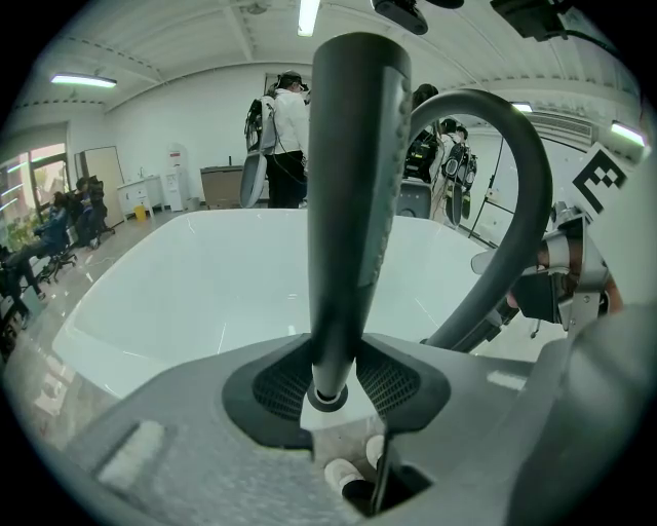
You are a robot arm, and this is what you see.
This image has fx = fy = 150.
From where this photo was taken, how far away is the surface at (432, 258)? Don't use digits.
Eighty-five centimetres.
How far into the scene is the surface at (246, 180), counting from the camera? Don't use digits.
One hundred four centimetres.
For this image, is the surface at (457, 180) less than 200 centimetres away from the camera? Return a boolean.
True
